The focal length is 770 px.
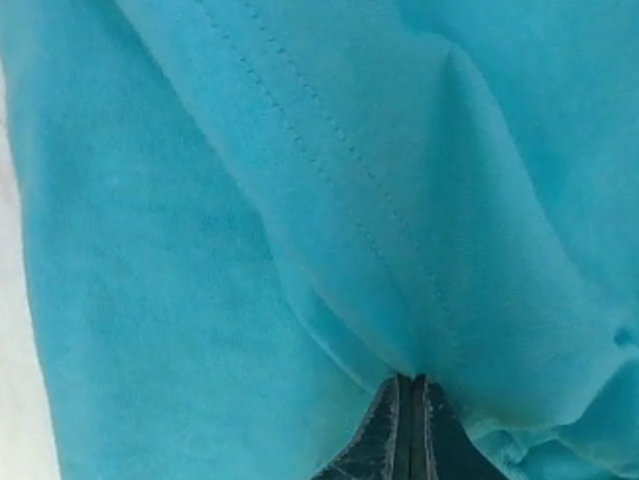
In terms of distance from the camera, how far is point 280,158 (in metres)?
0.146

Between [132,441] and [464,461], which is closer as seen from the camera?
[464,461]

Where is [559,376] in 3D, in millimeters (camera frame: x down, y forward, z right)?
(25, 136, 44)

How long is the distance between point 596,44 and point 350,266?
6.1cm

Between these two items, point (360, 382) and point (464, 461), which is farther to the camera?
point (360, 382)

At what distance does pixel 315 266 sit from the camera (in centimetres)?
14.7

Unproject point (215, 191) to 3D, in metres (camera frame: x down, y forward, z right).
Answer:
(-0.009, 0.152, -0.019)

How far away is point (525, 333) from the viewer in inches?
5.42

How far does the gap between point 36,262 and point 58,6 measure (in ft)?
0.158

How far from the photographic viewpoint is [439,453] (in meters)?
0.101

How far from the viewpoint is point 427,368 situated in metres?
0.146

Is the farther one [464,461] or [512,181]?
[512,181]

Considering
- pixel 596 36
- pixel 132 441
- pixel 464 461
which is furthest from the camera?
pixel 132 441

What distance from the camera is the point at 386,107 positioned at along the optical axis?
142 millimetres

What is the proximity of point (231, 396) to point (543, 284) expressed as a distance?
0.068 meters

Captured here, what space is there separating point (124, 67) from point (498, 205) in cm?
7.3

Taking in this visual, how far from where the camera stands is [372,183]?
14.5 centimetres

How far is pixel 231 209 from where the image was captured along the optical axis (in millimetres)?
153

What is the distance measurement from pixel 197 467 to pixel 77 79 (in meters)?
0.080

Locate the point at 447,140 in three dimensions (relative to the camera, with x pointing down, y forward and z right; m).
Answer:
(-0.018, 0.141, 0.024)

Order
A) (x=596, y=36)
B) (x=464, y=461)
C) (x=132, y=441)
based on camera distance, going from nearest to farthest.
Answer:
(x=464, y=461) < (x=596, y=36) < (x=132, y=441)

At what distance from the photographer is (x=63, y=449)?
0.166 metres
